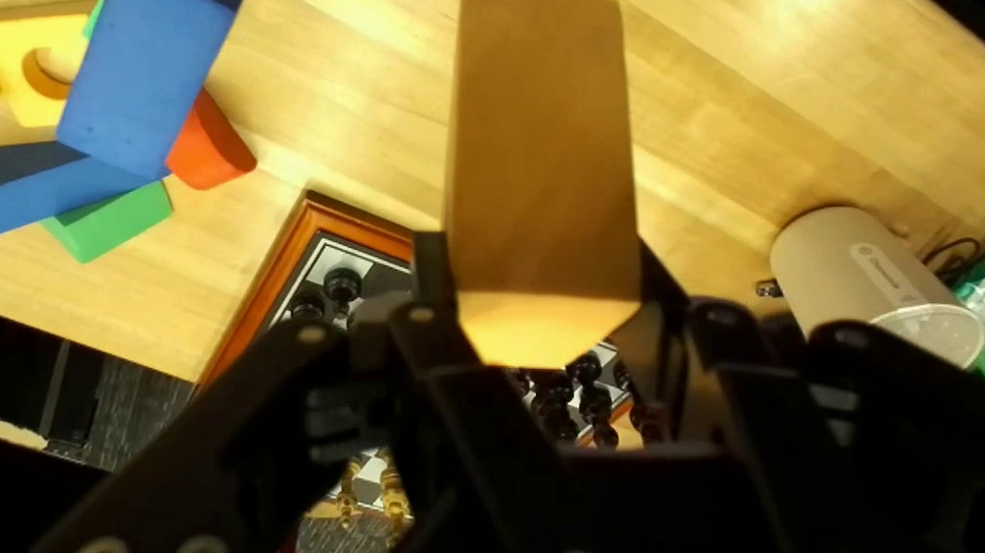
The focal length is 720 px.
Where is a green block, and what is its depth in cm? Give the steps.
Pixel: (98, 226)
Endpoints: (60, 242), (170, 205)
Apparent span = √((170 - 60)² + (242 - 205)²) = 116 px
Actual span ≈ 7.9 cm
Distance from the camera = focal length × actual span / apparent span = 720 × 7.9 / 116 = 49.0 cm
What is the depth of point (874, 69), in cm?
49.0
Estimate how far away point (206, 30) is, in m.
0.219
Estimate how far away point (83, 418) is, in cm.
176.7
